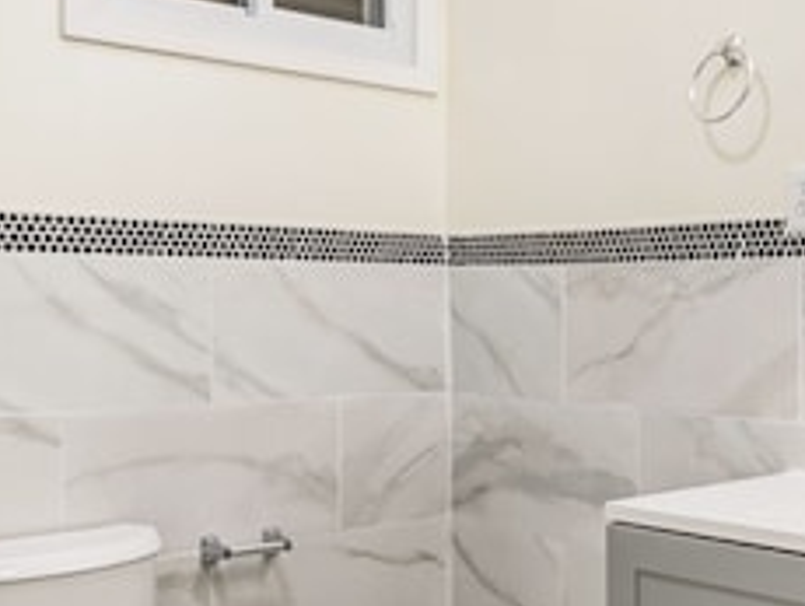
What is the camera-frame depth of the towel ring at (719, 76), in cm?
239.5
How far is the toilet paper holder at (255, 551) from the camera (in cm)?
256.5
